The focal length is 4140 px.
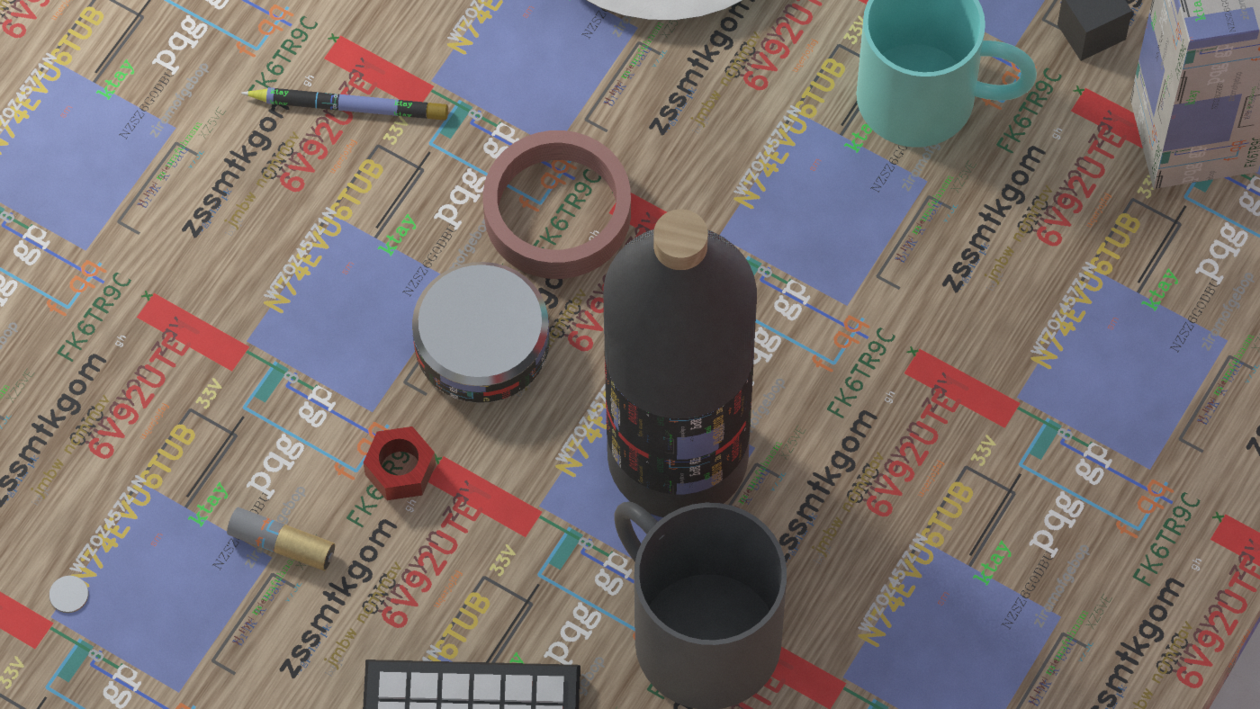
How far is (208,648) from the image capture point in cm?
252.6

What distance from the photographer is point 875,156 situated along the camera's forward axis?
2.663 meters

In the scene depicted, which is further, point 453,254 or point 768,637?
point 453,254

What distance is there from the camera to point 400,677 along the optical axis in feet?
8.200

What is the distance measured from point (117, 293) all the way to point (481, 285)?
0.235 m

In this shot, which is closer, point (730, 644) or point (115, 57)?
point (730, 644)

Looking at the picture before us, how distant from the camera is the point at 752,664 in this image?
8.067 feet

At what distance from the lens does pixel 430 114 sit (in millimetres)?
2668

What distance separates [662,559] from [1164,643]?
1.024 feet

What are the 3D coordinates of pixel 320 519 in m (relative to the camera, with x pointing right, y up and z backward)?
(-0.191, -0.102, -2.561)

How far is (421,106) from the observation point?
2668 millimetres

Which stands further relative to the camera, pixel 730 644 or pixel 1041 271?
pixel 1041 271

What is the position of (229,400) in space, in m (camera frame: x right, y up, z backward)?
(-0.250, -0.029, -2.594)

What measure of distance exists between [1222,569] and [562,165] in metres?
0.494

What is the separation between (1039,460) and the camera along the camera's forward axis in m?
2.574

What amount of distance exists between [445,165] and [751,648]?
41.9 cm

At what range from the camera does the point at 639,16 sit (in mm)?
2685
